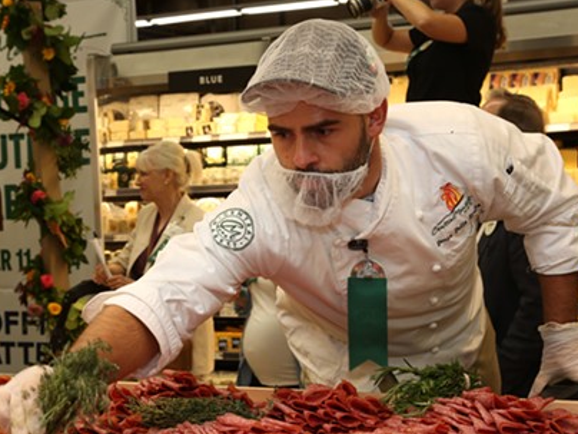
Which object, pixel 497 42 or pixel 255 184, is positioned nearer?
pixel 255 184

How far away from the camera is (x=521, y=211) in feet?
9.13

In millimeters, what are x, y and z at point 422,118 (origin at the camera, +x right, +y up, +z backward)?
(350, 259, -2756)

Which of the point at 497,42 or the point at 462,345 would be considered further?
the point at 497,42

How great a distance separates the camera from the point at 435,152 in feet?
8.72

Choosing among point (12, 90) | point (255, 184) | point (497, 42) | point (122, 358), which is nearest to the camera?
point (122, 358)

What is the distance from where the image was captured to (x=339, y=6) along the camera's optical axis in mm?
14748

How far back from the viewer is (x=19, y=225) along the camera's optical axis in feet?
25.4

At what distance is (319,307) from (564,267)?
2.20ft

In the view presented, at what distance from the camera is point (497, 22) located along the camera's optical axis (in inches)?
158

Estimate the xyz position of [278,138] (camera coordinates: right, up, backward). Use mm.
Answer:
(-25, 185, -2460)

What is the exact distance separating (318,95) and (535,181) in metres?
0.73

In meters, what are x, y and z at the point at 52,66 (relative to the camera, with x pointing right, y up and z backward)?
(-1.27, 0.81, -5.55)

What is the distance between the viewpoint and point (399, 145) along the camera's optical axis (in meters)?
2.69

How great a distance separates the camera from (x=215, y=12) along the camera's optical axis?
12.8 m

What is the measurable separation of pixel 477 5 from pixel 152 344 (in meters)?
2.21

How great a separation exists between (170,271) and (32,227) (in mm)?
5719

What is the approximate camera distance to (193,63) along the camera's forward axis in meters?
6.65

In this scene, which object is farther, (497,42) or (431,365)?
(497,42)

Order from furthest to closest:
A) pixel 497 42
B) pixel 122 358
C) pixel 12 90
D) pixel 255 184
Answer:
pixel 12 90 > pixel 497 42 > pixel 255 184 > pixel 122 358

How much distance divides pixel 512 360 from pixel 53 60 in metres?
3.11

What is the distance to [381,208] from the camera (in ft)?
8.33

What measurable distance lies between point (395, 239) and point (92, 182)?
4.81m
